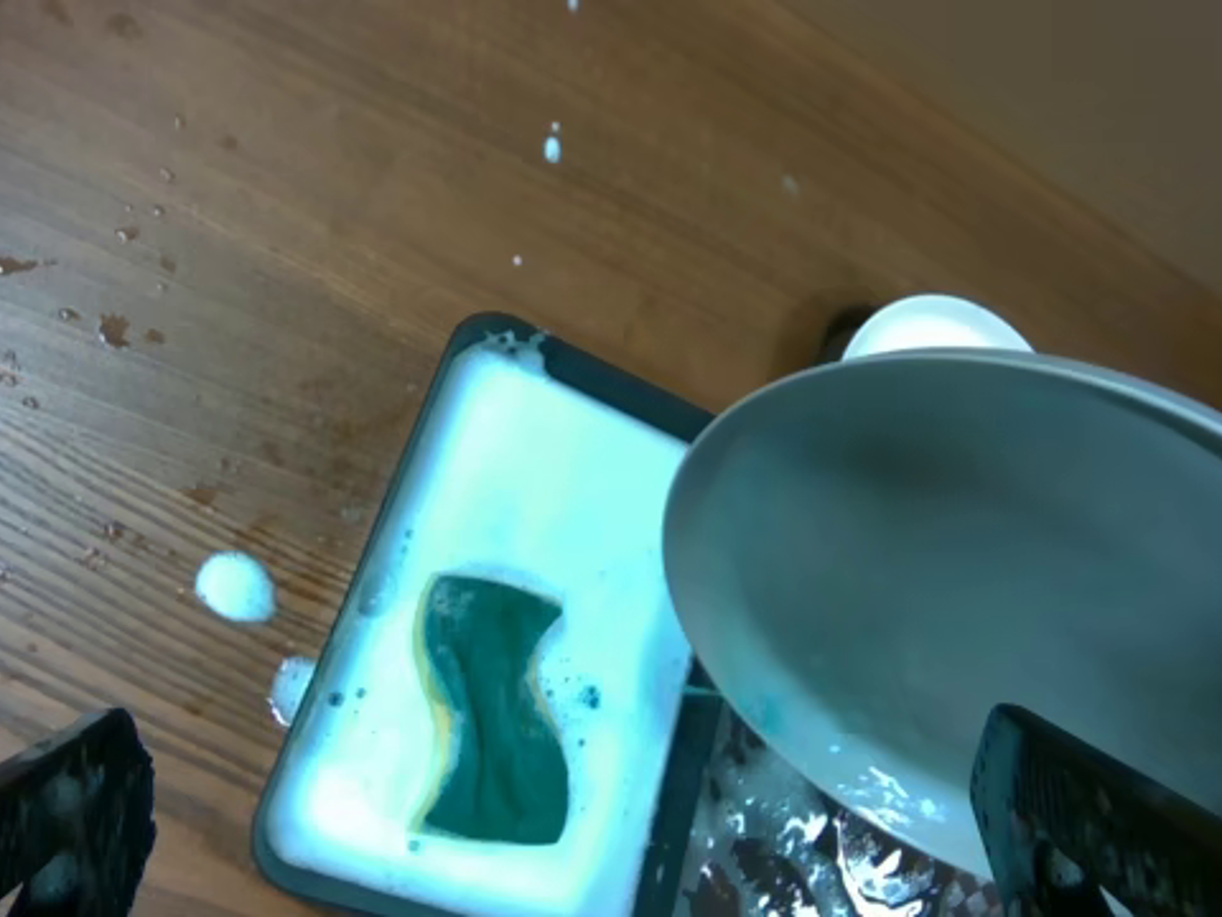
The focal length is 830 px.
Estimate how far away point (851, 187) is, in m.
0.57
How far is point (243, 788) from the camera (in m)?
0.35
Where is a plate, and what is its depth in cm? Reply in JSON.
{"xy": [1024, 587], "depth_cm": 21.3}
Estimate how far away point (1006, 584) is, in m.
0.22
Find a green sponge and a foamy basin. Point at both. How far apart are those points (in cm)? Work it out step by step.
Green sponge: at (490, 714), depth ≈ 38.8 cm
Foamy basin: at (487, 337), depth ≈ 44.0 cm
Difference in the image plane ≈ 18.5 cm
Depth difference = 44.0 − 38.8 = 5.2 cm
Distance = √(difference in the image plane² + depth difference²) = √(18.5² + 5.2²) = 19.2 cm
